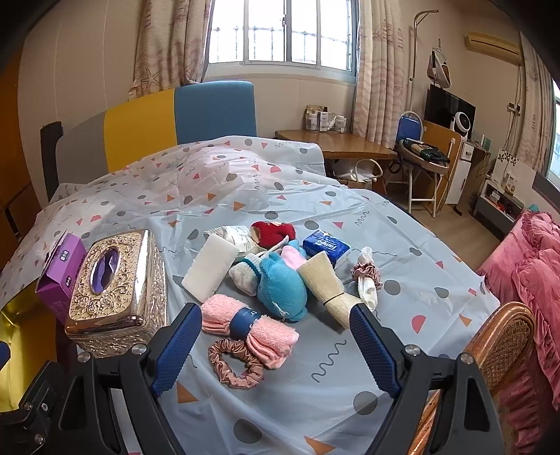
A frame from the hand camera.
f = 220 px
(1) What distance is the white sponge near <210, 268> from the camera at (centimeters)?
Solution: roughly 31.4 centimeters
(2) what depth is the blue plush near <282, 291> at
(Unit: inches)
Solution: roughly 10.1 inches
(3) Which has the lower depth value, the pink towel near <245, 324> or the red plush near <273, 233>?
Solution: the pink towel
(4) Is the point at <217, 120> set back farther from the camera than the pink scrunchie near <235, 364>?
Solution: yes
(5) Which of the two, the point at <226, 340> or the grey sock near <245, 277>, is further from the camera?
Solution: the grey sock near <245, 277>
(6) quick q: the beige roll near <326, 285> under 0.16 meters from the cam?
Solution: no
